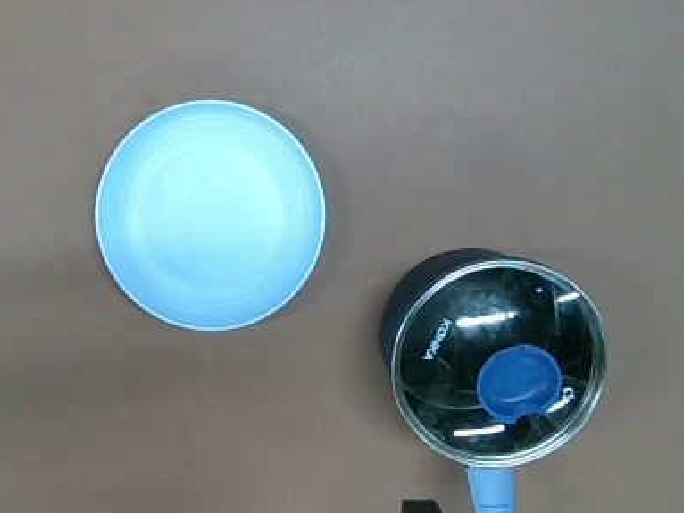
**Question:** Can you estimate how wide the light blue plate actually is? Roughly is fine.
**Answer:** 20 cm.

